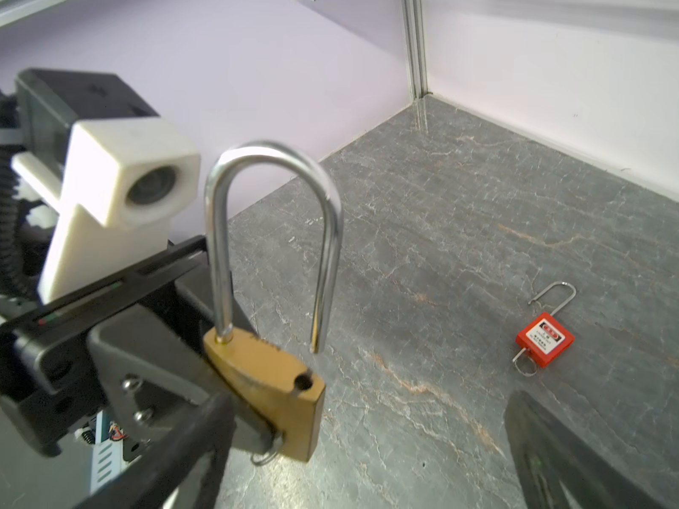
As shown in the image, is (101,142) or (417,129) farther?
(417,129)

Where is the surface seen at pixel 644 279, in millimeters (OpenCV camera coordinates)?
(374, 30, 312)

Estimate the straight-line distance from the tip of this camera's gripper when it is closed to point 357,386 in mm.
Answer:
287

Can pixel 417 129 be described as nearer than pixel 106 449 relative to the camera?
No

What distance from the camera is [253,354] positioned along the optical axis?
0.409ft

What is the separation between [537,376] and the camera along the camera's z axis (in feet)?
0.984

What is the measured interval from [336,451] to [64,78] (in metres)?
0.359

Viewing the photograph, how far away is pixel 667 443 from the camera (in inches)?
9.30

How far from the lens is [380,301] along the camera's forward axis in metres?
0.417

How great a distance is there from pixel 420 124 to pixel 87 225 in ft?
2.154

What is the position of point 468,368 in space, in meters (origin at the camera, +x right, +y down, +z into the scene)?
(0.155, 0.126, 0.328)

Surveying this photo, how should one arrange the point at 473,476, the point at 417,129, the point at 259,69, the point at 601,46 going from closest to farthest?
the point at 473,476 < the point at 601,46 < the point at 259,69 < the point at 417,129

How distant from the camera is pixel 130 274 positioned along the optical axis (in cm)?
15.1

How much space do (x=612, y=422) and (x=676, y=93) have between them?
399 mm

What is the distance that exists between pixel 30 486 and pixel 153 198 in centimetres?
55.9

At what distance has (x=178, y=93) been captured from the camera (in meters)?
0.542

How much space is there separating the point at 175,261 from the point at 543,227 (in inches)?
17.99

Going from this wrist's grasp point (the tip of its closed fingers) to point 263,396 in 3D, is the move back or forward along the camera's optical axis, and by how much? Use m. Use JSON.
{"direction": "forward", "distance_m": 0.024}

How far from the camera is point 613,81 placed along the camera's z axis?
0.374m

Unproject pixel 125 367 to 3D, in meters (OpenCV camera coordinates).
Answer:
(-0.084, 0.042, 0.126)

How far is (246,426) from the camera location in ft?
0.400

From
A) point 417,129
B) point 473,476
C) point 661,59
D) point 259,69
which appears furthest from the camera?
point 417,129

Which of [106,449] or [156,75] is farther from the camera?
[156,75]

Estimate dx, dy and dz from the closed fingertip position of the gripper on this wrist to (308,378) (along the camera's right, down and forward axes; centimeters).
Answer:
(-2.1, 0.0, 2.4)

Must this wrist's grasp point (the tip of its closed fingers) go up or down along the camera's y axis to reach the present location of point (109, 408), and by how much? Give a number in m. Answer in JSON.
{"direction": "down", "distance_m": 0.022}

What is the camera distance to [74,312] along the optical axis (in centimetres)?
13.0

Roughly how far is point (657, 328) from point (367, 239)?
381 mm
